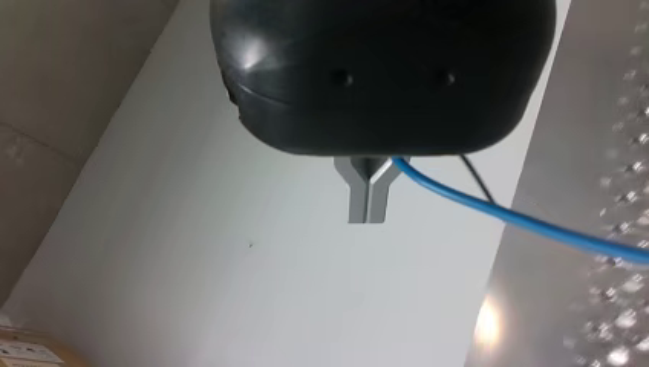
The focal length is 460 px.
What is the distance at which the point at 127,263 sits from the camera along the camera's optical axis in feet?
5.369

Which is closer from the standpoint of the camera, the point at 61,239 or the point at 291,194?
the point at 291,194

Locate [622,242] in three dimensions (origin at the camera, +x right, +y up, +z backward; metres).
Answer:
(0.162, -0.025, -0.258)

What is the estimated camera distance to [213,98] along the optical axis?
72.03 inches

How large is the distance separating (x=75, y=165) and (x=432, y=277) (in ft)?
5.675

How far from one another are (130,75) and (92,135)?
335mm

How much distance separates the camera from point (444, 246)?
3.493ft

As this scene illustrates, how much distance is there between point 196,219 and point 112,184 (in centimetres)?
60.1

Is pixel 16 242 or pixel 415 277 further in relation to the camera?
pixel 16 242

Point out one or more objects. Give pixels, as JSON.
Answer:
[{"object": "blue cable", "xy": [528, 219]}]

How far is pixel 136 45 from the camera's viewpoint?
2190 millimetres

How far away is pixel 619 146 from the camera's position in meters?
0.284

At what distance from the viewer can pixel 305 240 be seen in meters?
1.277

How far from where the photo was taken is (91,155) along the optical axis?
2.123m

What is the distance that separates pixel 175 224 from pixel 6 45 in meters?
0.991

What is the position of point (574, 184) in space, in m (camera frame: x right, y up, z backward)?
(0.150, 0.008, -0.286)

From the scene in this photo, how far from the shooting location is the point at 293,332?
1.173m

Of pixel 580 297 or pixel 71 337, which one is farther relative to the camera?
pixel 71 337
